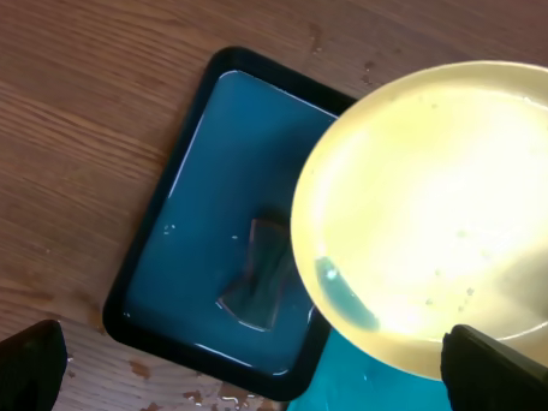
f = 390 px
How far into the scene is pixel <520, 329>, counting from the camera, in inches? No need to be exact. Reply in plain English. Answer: Pixel <520, 329> sits 9 in from the camera.
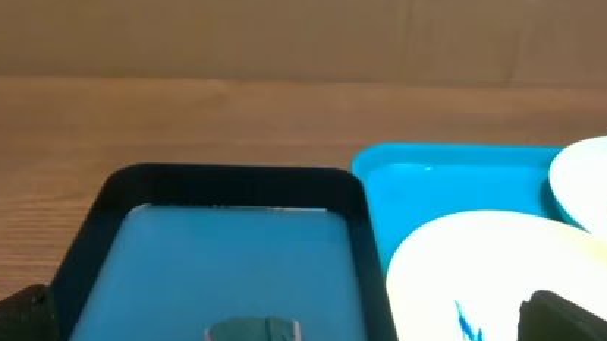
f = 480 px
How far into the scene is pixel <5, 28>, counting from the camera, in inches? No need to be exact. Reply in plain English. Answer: Pixel <5, 28> sits 22 in from the camera.
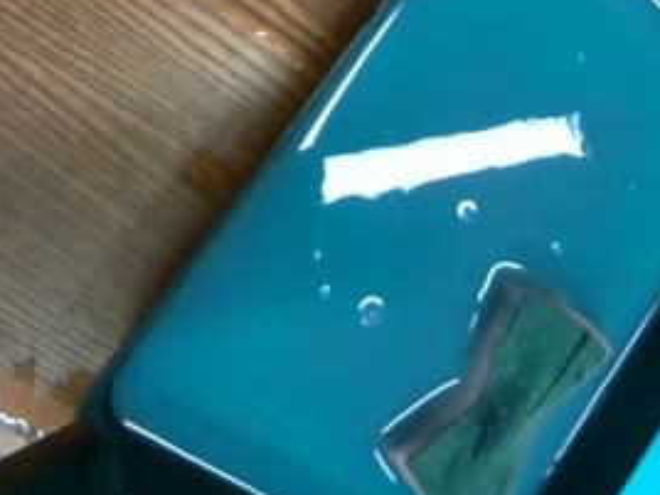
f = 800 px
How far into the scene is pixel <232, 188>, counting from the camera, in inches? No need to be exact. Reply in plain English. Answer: Pixel <232, 188> sits 12 in from the camera.
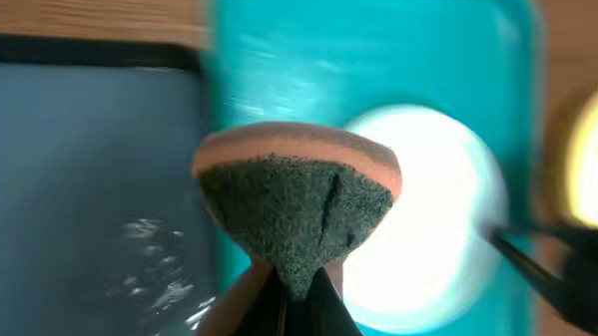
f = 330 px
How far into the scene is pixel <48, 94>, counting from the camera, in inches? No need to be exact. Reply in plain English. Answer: Pixel <48, 94> sits 8 in from the camera.
